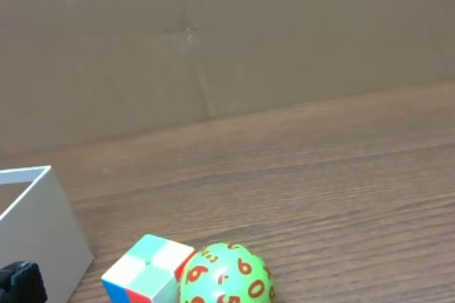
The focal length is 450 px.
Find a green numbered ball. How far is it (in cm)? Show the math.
Position in the image: (226, 287)
Opposite edges: (180, 294), (274, 294)
Span in pixels = 274 - 180 = 94 px
Actual span ≈ 6.1 cm
Distance = focal length · actual span / span in pixels = 450 · 6.1 / 94 = 29.2 cm
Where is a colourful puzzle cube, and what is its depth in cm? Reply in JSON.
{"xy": [140, 280], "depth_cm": 30.4}
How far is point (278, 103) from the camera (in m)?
0.634
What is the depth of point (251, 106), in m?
0.636
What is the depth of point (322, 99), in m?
0.628
